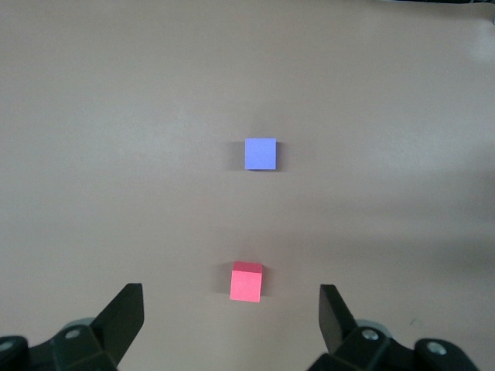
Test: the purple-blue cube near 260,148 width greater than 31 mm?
Yes
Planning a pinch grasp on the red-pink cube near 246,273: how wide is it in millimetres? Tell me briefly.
Maybe 61 mm.
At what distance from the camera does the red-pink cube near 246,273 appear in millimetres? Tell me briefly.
Maybe 608 mm.
